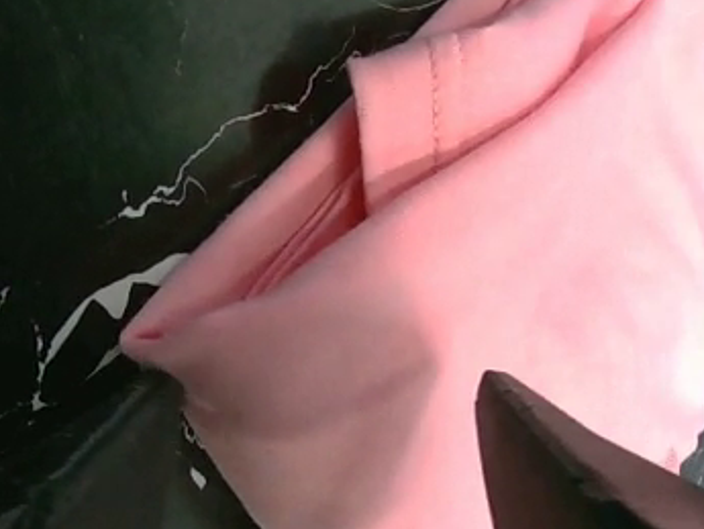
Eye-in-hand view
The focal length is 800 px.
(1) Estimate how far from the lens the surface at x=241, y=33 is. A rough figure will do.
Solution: 0.15m or so.
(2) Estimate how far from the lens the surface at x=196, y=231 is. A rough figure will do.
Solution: 0.15m or so.
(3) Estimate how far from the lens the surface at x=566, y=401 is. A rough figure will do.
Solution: 0.21m or so.
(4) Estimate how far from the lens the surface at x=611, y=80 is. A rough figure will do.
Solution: 0.20m or so.
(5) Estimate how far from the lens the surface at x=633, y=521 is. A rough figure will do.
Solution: 0.08m or so.
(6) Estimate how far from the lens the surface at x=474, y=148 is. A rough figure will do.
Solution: 0.16m or so.
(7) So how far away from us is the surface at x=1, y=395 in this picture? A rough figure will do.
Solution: Close to 0.13m.
